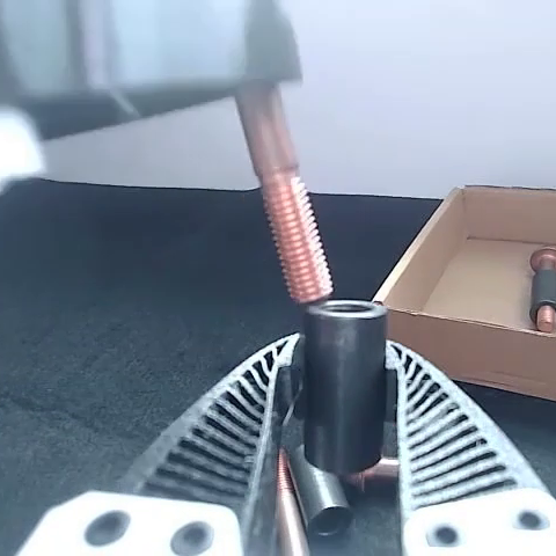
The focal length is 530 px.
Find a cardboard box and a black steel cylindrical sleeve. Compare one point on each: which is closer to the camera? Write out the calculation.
Cardboard box: pixel (444, 283), depth ≈ 35.1 cm
Black steel cylindrical sleeve: pixel (344, 330), depth ≈ 11.7 cm
Depths: 11.7 < 35.1
Answer: black steel cylindrical sleeve
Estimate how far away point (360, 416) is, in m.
0.120
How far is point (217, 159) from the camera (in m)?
0.596
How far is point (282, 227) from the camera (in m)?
0.121
